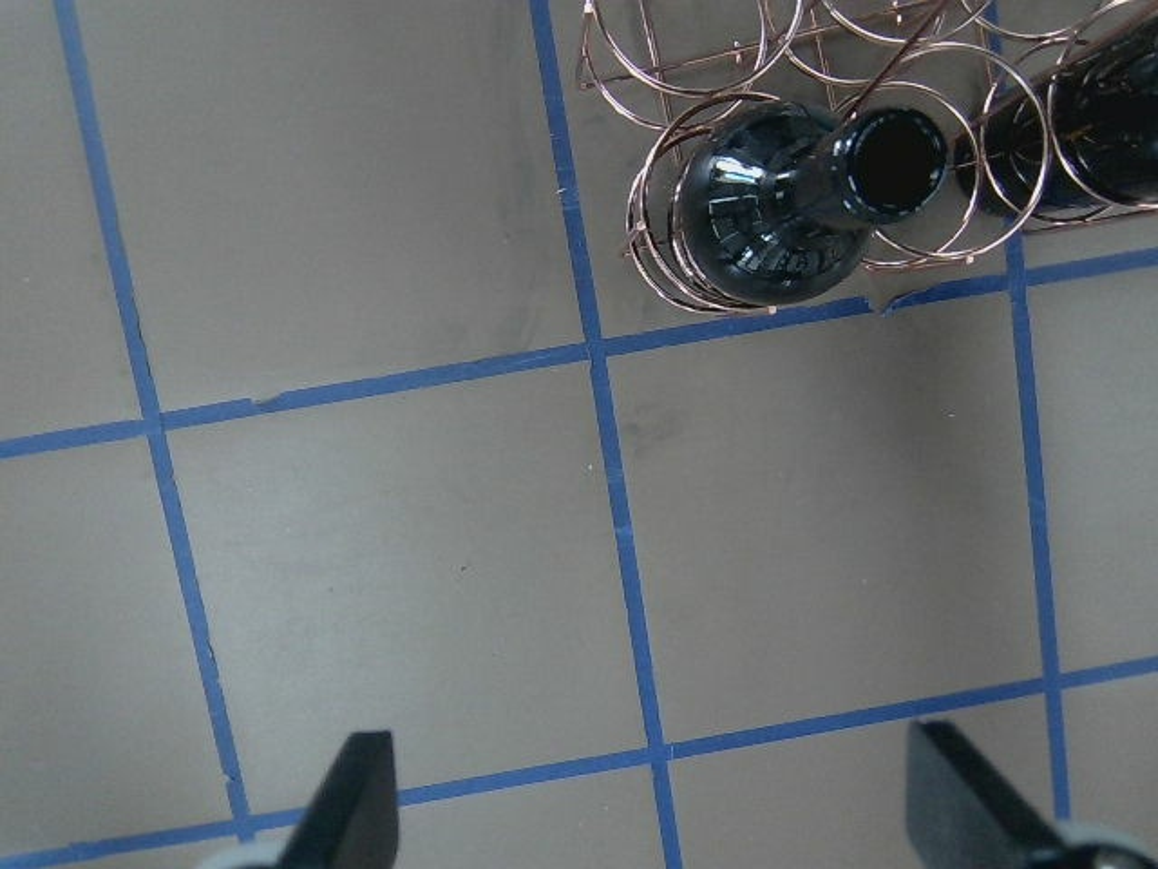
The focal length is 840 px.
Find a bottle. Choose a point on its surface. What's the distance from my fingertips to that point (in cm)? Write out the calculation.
Where the fingertips would meet: at (646, 743), depth ≈ 16.0 cm
Bottle: at (786, 190), depth ≈ 26.5 cm
Forward = object depth − fingertip depth = 26.5 − 16.0 = 10.5 cm
Right of the fingertips ≈ 5.1 cm
Down from the fingertips ≈ -13.5 cm
Distance = √(forward² + right² + down²) = √(10.5² + 5.1² + (-13.5)²) = 17.8 cm
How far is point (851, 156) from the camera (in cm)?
20.5
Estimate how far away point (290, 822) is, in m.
0.488
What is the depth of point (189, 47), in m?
0.431
